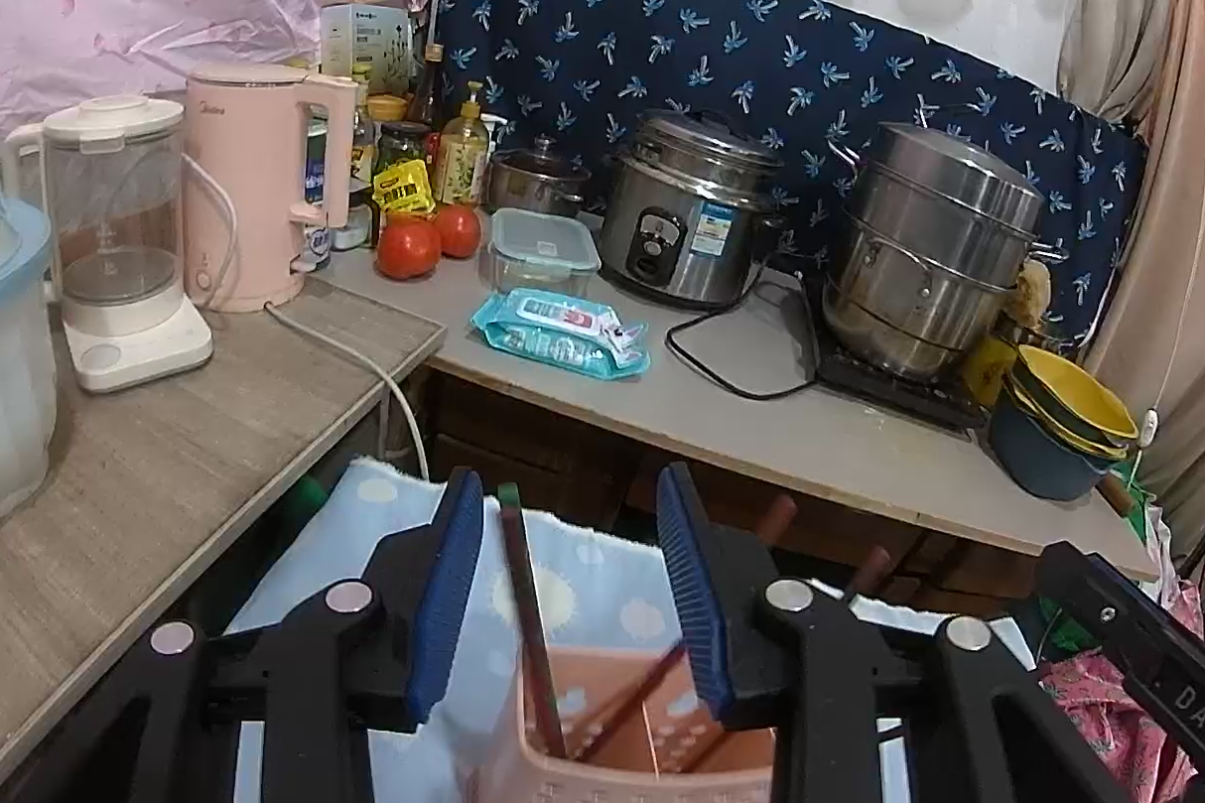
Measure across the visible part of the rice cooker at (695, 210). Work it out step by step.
Physical size: about 25.8 cm
Opposite edges: (610, 196), (778, 225)
Size in the image = sqrt((778 - 610)^2 + (225 - 196)^2) = 170 px
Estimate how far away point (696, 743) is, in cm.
26.0
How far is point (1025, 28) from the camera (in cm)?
87.5
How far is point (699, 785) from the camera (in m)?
0.181
